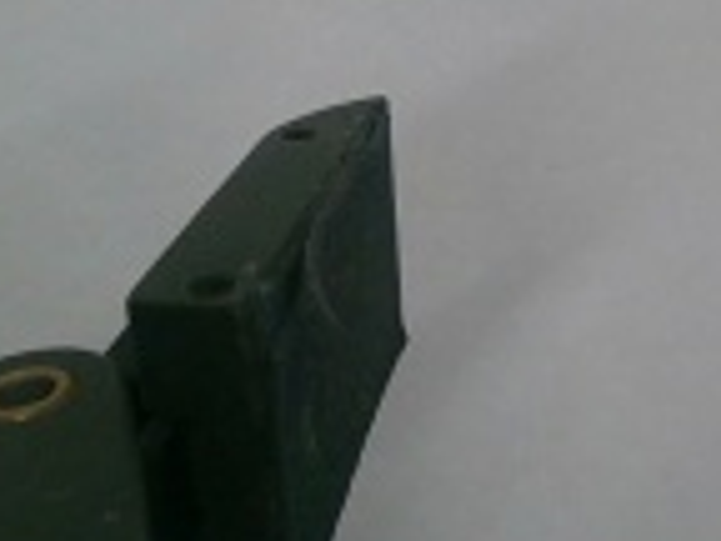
point 212,22 camera range	16.0 centimetres
range point 683,52 to point 573,107	2.4 centimetres
point 388,62 camera distance	16.3 centimetres
farther target (point 92,343, point 573,107)	Point 573,107
lens-to-point 703,463 distance	15.1 centimetres
